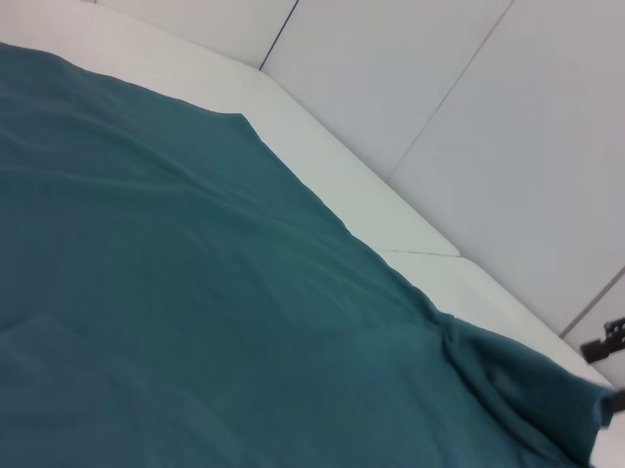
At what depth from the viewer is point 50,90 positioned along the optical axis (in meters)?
0.57

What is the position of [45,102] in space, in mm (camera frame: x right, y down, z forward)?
(-233, -121, 536)

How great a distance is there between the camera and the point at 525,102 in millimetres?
871

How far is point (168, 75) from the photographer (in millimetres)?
828

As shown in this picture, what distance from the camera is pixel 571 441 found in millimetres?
496

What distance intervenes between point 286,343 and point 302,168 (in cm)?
43.1

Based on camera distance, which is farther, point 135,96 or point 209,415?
point 135,96

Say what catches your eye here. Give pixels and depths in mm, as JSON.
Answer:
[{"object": "cloth", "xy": [196, 293], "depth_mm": 418}]

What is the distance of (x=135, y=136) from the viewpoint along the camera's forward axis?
58.9 cm

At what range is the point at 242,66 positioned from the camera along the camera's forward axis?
1.14 metres

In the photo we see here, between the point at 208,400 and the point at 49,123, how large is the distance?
30.3 centimetres

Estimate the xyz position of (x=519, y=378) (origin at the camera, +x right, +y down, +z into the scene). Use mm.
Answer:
(189, 126, 533)

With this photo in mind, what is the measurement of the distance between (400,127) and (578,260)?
1.181 feet

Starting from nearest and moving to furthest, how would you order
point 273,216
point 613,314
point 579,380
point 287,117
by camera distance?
point 579,380 → point 273,216 → point 613,314 → point 287,117

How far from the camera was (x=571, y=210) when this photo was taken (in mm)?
830

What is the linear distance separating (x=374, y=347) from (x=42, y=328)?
274 millimetres

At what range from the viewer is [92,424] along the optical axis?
27.9cm

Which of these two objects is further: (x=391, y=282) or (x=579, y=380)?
(x=391, y=282)
